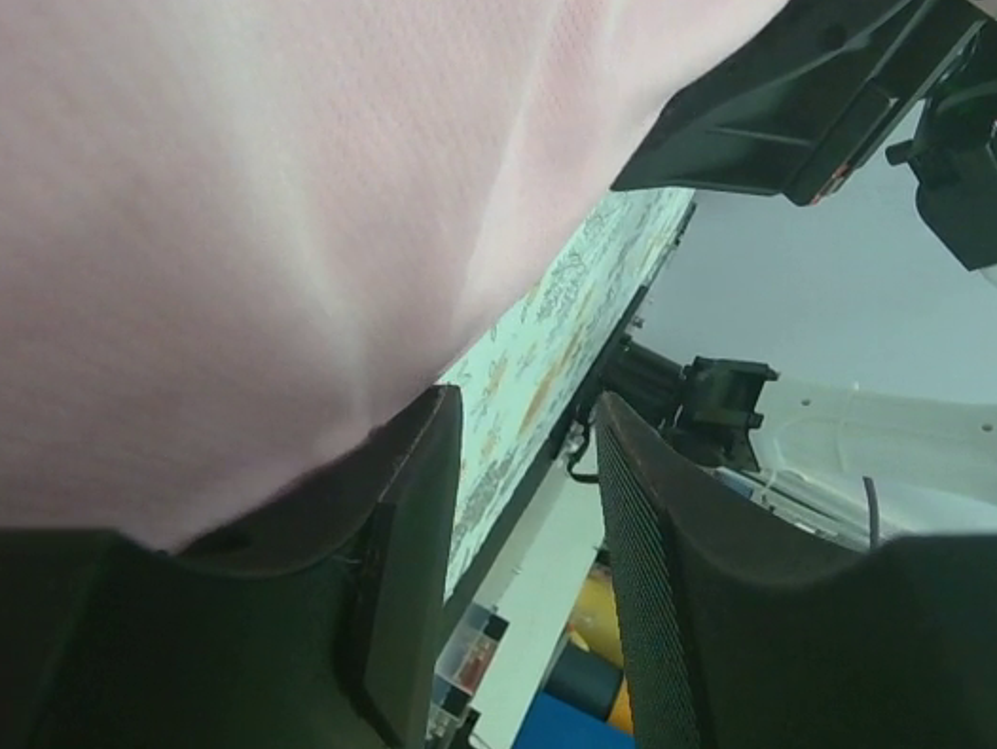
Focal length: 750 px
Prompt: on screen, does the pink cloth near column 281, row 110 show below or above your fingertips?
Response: above

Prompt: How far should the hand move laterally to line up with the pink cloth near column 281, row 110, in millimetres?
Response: 23 millimeters left

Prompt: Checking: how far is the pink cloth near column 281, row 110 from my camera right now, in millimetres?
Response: 73 millimeters

